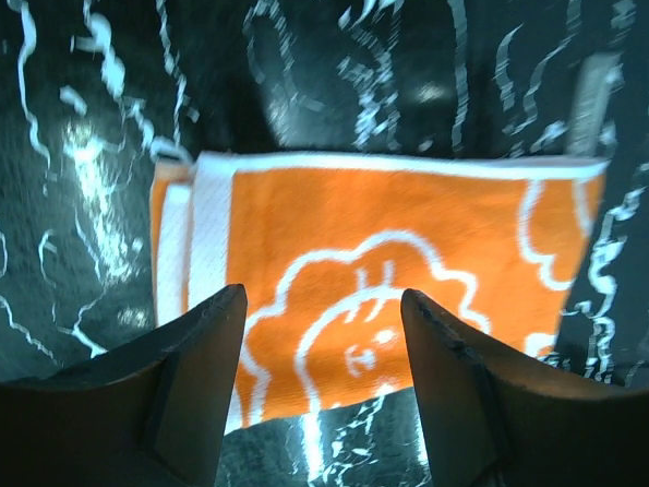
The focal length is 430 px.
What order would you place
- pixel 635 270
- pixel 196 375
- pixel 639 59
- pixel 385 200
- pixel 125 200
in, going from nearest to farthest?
pixel 196 375 < pixel 125 200 < pixel 385 200 < pixel 639 59 < pixel 635 270

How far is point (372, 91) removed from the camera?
0.685ft

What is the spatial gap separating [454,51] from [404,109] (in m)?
0.038

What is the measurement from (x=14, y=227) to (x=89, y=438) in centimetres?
17.5

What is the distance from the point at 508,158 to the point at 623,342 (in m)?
0.208

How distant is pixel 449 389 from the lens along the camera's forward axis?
0.094 metres

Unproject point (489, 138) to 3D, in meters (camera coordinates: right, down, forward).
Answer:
(0.092, -0.059, 0.236)

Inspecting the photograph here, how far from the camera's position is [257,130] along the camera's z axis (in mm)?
201

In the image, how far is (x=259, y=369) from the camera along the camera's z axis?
22.3 cm

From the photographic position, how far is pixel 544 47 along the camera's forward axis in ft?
0.737

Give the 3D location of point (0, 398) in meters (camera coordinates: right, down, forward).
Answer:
(-0.032, 0.015, 0.042)

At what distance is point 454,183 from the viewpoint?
22.1 cm

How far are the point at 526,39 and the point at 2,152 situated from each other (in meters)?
0.254

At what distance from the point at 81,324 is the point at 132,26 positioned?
142mm

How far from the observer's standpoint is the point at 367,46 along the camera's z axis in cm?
20.0

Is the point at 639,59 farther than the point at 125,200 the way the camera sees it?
Yes

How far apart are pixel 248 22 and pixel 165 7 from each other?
0.111ft

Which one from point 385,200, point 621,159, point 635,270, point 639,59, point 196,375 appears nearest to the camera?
point 196,375

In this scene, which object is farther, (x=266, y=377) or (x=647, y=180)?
(x=647, y=180)

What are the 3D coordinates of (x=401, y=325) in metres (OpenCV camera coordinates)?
(0.045, 0.048, 0.246)

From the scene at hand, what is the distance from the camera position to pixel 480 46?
21.5 centimetres

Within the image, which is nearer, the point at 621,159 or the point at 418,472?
the point at 621,159

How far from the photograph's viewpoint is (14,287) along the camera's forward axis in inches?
7.79
